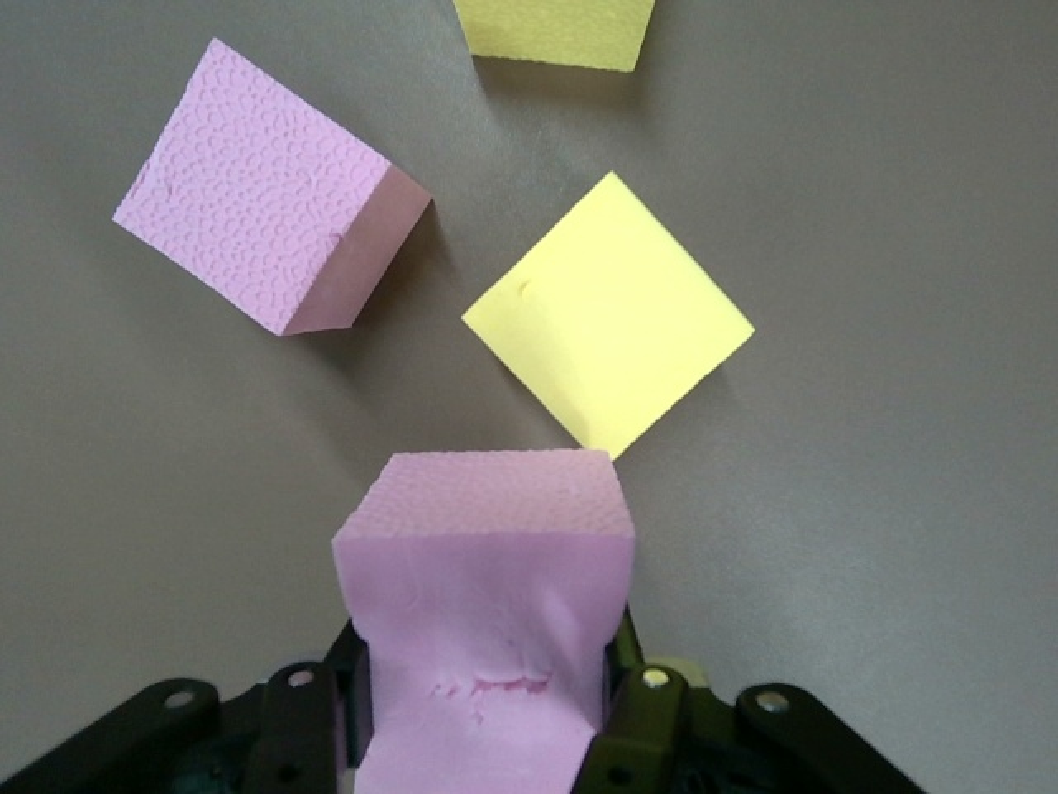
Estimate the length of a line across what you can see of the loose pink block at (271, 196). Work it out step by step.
True size ≈ 5.9 cm
Opposite edges: (209, 285), (327, 118)
Apparent size = √((327 - 209)² + (285 - 118)²) = 204 px
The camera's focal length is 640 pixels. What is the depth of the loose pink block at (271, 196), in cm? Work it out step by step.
Distance from the camera = focal length · true size / apparent size = 640 · 5.9 / 204 = 18.5 cm
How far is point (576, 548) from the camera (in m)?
0.121
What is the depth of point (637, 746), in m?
0.090
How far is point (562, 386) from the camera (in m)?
0.188
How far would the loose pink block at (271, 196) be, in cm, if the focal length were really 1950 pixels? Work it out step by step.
Distance from the camera = focal length · true size / apparent size = 1950 · 5.9 / 204 = 56.4 cm
